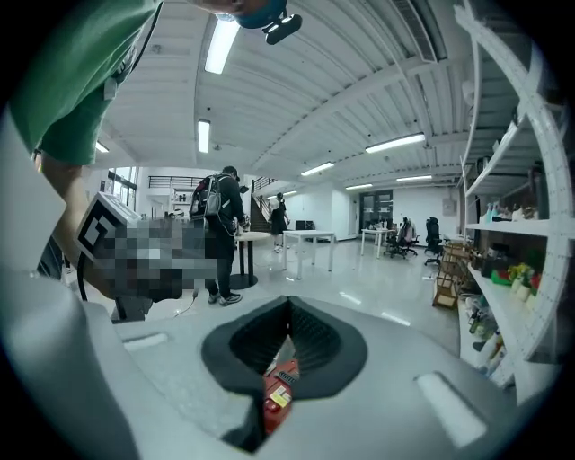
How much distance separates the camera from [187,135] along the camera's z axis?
2208mm

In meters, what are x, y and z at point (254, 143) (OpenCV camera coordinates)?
(-0.858, -2.156, 2.980)

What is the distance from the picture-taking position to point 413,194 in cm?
417.4

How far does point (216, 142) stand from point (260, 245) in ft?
11.149

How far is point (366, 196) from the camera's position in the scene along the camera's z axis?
5585mm

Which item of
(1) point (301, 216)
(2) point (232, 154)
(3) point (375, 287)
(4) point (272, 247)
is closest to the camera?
(3) point (375, 287)

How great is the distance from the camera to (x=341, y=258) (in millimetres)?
3381

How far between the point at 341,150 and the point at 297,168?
1.737 metres

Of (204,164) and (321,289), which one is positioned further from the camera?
(204,164)

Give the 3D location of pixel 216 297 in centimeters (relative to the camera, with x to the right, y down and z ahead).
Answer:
(-86.5, 80.0, 139.4)

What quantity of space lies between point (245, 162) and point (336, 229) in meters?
4.394

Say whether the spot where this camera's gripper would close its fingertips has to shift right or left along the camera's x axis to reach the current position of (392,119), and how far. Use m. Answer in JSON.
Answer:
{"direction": "right", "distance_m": 1.900}

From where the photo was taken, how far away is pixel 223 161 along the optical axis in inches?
152.76

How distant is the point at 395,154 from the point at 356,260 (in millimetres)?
3103

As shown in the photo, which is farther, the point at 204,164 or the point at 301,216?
the point at 301,216

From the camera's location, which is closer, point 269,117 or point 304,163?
point 269,117

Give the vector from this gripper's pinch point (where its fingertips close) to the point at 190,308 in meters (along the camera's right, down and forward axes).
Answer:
(-1.121, 0.840, 1.107)

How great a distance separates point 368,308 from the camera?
1.312 m

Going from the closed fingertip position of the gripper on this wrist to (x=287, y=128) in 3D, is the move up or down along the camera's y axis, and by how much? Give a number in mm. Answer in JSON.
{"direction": "up", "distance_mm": 2169}

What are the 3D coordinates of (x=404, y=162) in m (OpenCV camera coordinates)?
(3.513, -2.072, 3.134)

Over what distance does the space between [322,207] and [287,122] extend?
3827 mm

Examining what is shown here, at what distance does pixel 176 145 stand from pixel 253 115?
224.5cm

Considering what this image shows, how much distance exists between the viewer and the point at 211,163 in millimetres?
3793

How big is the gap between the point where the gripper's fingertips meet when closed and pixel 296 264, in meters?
2.903

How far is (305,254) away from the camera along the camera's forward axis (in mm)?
3735

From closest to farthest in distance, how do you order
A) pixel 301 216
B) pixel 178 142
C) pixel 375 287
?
pixel 375 287
pixel 178 142
pixel 301 216

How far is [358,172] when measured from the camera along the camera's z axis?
458.2 centimetres
